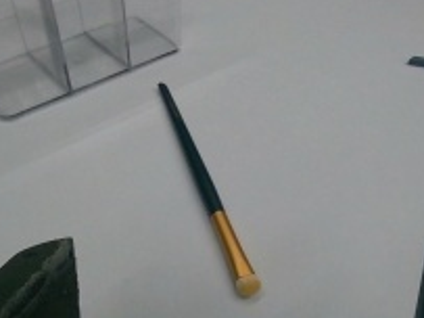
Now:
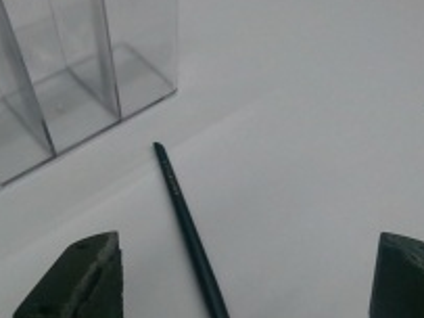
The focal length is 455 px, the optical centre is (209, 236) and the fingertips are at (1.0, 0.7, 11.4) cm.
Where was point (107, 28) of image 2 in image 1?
[123, 5]
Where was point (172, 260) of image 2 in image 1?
[171, 169]
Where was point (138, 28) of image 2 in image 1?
[150, 6]
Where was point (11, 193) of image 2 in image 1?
[30, 120]
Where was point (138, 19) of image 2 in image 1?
[150, 0]
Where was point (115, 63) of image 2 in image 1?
[128, 29]
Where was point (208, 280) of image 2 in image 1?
[204, 179]
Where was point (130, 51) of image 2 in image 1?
[140, 22]
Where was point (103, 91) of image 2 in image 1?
[116, 48]
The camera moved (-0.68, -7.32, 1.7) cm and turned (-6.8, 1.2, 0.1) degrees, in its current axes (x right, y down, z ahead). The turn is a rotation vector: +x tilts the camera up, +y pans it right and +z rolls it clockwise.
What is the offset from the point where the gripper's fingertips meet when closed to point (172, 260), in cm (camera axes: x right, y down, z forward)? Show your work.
Match in image 1: (171, 169)
Lens distortion: small
With the camera's turn undone = (171, 169) rotated by (6.8, -1.2, -0.1) degrees = (160, 112)
Parallax in y = 112 - 260 = -148 px
Pixels from centre = 112 - 236 = -124 px
Depth = (focal length * move down - pixels from centre * move ahead) / parallax = (455 * (-7.32) - (-124) * 1.7) / (-148) = (-3330.6 - (-210.8)) / (-148) = -3119.8 / (-148) = 21.1 cm
Right of the camera = (x - centre x) * depth / focal length = (172 - 209) * 21.1 / 455 = -1.7 cm
Down from the camera = (y - centre y) * depth / focal length = (260 - 236) * 21.1 / 455 = 1.1 cm
From the fingertips = (right, down, depth) - fingertips = (-1.7, 1.1, 21.1) - (1.0, 0.7, 11.4) = (-2.7, 0.4, 9.7) cm
If I closed now, would that point be between the fingertips? no
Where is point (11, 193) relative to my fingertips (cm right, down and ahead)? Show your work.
Match in image 1: (30, 120)
Lens distortion: small
With the camera's turn undone = (30, 120) rotated by (6.8, -1.2, -0.1) degrees = (11, 59)
Parallax in y = 59 - 193 = -134 px
Pixels from centre = 59 - 236 = -177 px
Depth = (focal length * move down - pixels from centre * move ahead) / parallax = (455 * (-7.32) - (-177) * 1.7) / (-134) = (-3330.6 - (-300.9)) / (-134) = -3029.7 / (-134) = 22.6 cm
Right of the camera = (x - centre x) * depth / focal length = (11 - 209) * 22.6 / 455 = -9.8 cm
Down from the camera = (y - centre y) * depth / focal length = (193 - 236) * 22.6 / 455 = -2.1 cm
From the fingertips = (right, down, depth) - fingertips = (-9.8, -2.1, 22.6) - (1.0, 0.7, 11.4) = (-10.8, -2.8, 11.2) cm
If I closed now, would that point be between the fingertips? no
